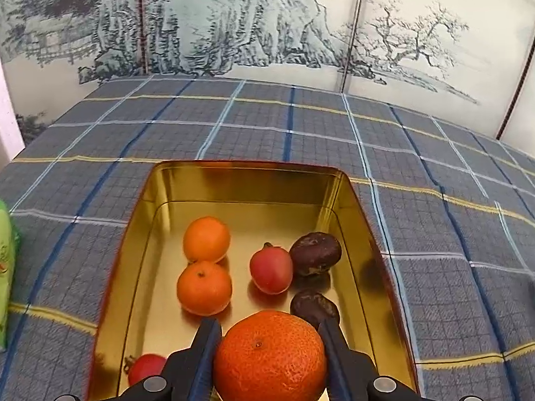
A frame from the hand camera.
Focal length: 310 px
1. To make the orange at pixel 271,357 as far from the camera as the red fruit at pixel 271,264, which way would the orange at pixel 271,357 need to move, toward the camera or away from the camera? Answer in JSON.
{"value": "away from the camera"}
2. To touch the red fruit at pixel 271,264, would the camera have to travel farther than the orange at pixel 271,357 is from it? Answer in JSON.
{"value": "yes"}
